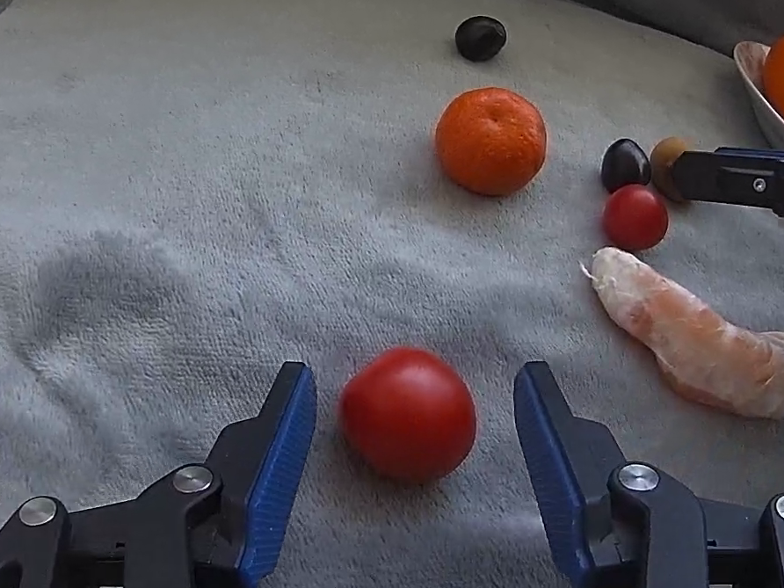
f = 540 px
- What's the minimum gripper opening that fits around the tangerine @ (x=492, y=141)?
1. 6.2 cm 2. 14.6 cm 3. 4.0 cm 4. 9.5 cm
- 3. 4.0 cm
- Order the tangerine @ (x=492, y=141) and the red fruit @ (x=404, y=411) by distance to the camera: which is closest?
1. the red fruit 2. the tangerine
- 1. the red fruit
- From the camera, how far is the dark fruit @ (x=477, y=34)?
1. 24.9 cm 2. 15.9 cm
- 1. 24.9 cm
